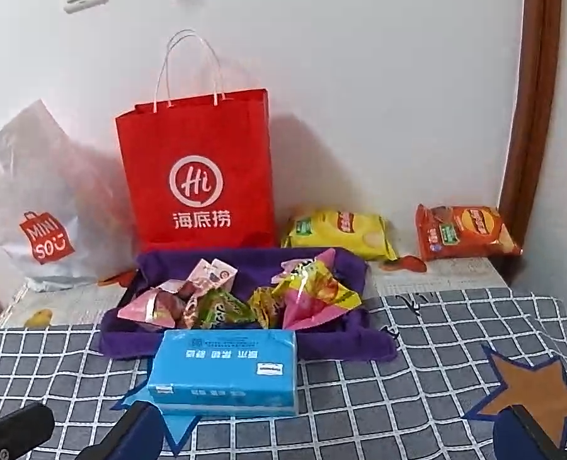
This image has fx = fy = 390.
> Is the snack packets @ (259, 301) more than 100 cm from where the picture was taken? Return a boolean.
False
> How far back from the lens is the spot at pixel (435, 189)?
70.4 cm.
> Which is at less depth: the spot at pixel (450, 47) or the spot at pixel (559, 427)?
The spot at pixel (559, 427).
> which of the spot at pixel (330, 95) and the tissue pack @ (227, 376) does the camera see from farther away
The spot at pixel (330, 95).
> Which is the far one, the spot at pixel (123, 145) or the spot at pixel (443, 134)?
The spot at pixel (443, 134).
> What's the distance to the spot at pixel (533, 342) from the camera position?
44.2 cm.
